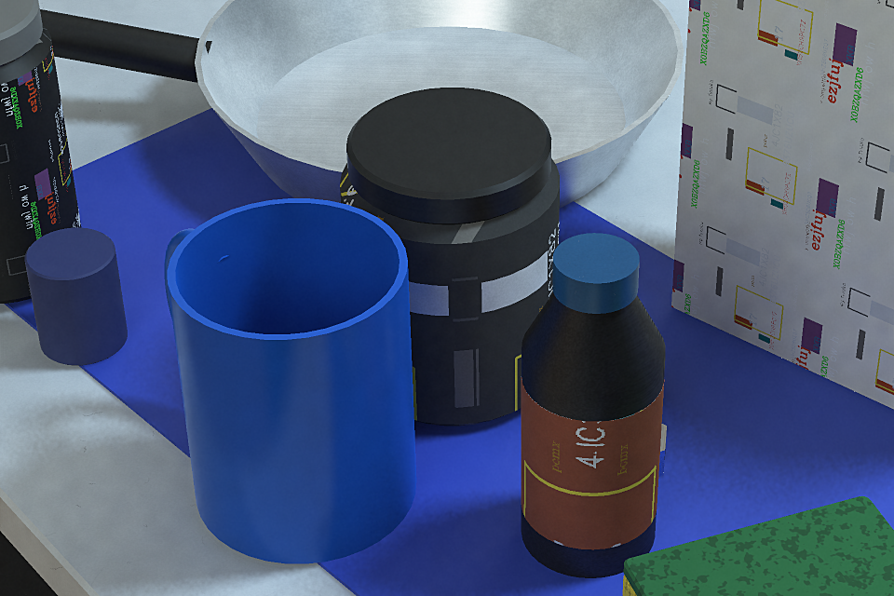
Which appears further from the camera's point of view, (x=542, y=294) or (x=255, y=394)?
(x=542, y=294)

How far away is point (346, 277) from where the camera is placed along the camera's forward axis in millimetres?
777

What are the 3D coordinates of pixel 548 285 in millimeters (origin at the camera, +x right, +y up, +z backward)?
(41, 5, -799)

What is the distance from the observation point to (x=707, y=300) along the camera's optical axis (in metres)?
0.865

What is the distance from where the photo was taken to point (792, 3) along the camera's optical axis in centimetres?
75.7

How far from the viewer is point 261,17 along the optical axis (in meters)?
1.037

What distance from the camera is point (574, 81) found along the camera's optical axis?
1032mm

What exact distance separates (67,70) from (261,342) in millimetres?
416

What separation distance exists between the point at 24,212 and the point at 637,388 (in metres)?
0.308

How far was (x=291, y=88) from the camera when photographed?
1.032 m

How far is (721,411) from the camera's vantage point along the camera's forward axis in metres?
0.826

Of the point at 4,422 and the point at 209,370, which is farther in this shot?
the point at 4,422

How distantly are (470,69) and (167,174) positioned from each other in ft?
0.571

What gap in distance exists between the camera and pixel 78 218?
35.62 inches

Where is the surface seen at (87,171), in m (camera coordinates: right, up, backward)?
(-0.177, 0.062, -0.981)

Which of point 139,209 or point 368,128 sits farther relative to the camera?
point 139,209

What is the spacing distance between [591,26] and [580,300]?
0.390m
